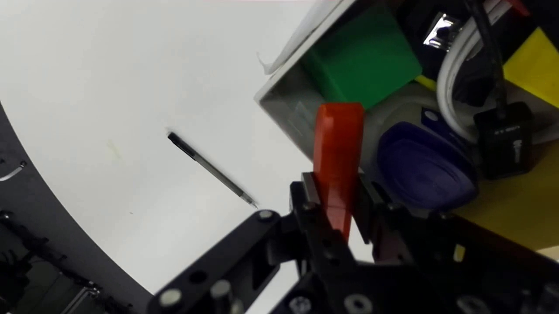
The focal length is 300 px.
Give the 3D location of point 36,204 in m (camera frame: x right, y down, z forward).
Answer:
(-2.662, 0.539, 3.345)

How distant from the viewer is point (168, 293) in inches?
3.19

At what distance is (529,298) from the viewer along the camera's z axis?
8.7 centimetres

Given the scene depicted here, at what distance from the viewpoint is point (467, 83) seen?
0.211 metres

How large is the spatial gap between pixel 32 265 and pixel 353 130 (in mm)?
5813

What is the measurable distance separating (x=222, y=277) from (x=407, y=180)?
0.158m

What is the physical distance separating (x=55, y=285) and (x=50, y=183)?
537.6 centimetres

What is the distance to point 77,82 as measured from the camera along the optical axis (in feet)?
1.252

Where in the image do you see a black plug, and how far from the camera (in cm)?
(502, 144), 18.5 cm

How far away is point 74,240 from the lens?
3757 mm

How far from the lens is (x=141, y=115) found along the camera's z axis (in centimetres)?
37.6

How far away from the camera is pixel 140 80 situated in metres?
0.339

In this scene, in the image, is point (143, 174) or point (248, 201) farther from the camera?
point (143, 174)

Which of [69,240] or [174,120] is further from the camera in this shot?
[69,240]

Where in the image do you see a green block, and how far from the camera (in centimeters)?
[367,61], 17.6 centimeters

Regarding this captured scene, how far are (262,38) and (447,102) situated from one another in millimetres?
153

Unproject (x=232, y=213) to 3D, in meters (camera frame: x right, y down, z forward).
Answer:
(-0.062, 0.084, 0.436)

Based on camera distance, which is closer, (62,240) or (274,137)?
(274,137)

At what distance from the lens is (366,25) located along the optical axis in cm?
17.1
